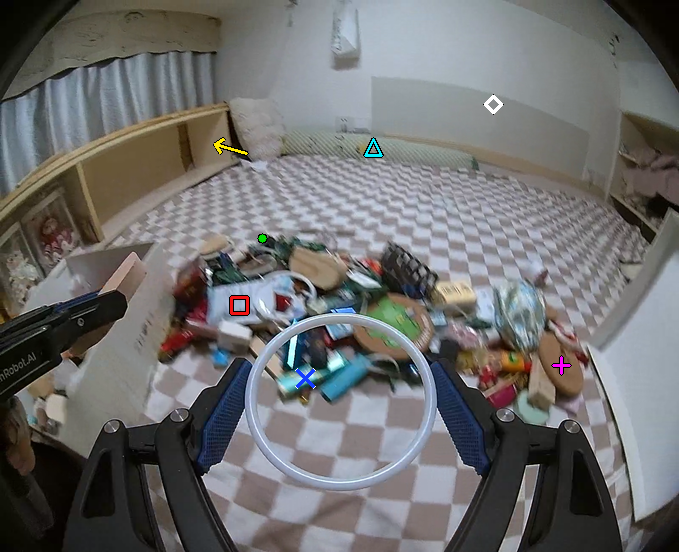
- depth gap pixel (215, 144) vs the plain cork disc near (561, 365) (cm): 69.8
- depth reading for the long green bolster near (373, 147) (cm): 102.1
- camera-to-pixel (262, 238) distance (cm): 54.2
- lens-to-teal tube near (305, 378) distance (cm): 26.5
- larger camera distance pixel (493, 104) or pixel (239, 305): pixel (493, 104)
